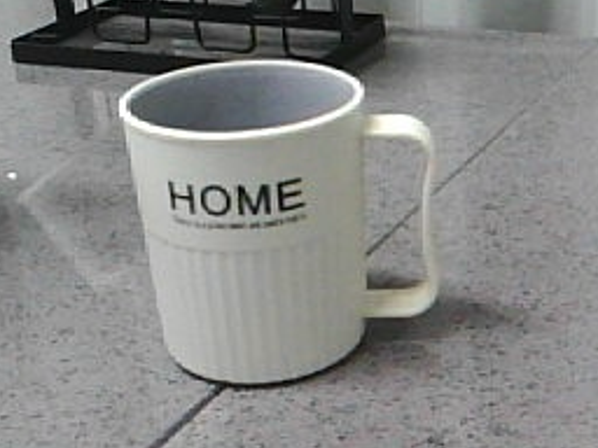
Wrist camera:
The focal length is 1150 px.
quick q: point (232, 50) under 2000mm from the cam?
Yep
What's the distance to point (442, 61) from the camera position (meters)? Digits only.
0.750
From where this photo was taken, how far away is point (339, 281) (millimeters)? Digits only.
400
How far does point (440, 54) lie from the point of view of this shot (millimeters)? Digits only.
762
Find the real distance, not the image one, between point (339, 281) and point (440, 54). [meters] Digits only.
0.393
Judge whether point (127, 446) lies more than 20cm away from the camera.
Yep
